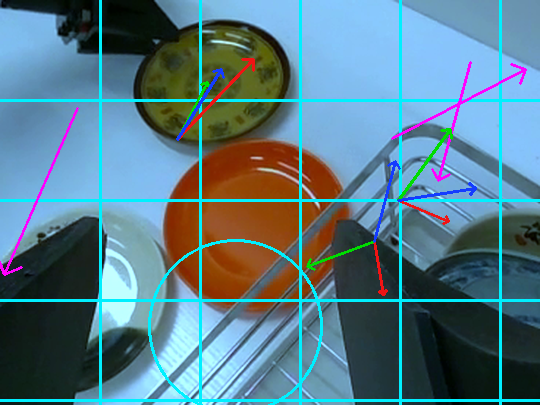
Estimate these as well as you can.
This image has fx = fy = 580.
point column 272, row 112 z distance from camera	520 millimetres
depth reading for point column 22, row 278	99 millimetres
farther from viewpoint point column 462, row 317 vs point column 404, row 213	Point column 404, row 213
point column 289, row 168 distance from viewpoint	495 millimetres
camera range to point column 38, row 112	563 millimetres
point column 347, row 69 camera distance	551 millimetres
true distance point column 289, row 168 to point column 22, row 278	403 millimetres
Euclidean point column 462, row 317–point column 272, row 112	446 millimetres
